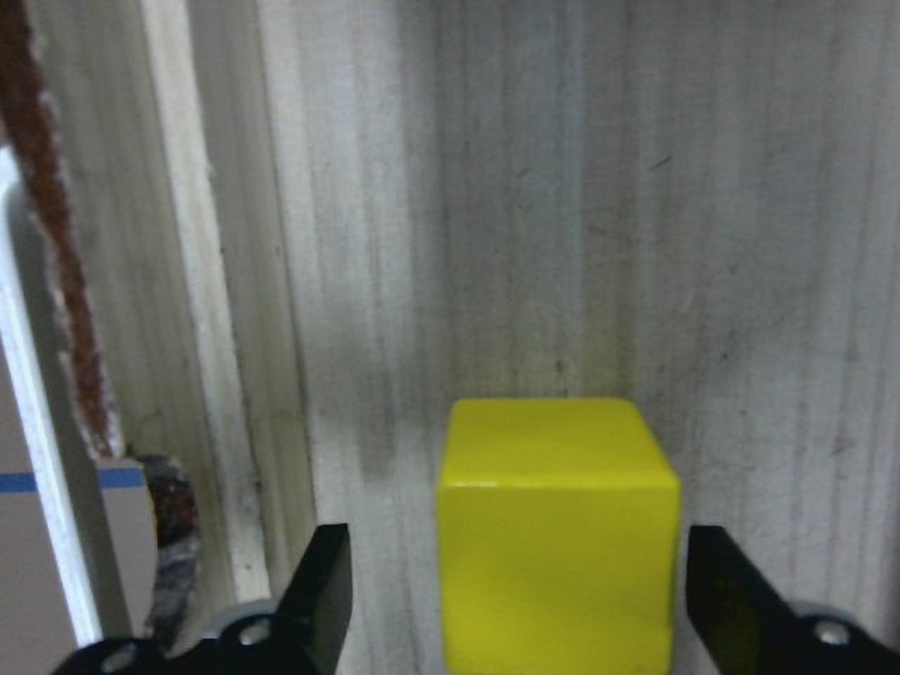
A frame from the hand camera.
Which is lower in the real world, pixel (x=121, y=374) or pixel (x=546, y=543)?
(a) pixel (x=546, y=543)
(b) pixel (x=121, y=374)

(b)

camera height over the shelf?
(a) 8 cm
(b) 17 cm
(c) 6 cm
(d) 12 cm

(b)

